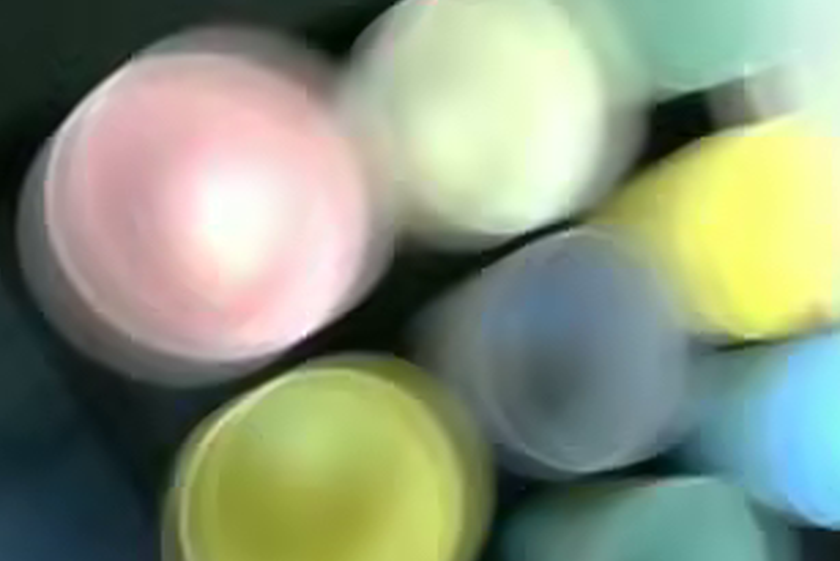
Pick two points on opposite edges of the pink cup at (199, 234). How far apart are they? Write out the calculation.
Physical size ≈ 7.3 cm
Endpoints: (129, 65), (254, 365)
Size in the image = √((254 - 129)² + (365 - 65)²) = 325 px
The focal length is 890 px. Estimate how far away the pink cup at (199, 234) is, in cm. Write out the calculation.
Depth = focal length · physical size / size in the image = 890 · 7.3 / 325 = 20.0 cm
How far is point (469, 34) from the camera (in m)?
0.243
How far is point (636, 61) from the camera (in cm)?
26.7
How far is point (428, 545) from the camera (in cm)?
23.3
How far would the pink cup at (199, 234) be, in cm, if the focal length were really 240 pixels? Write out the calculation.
Depth = focal length · physical size / size in the image = 240 · 7.3 / 325 = 5.4 cm
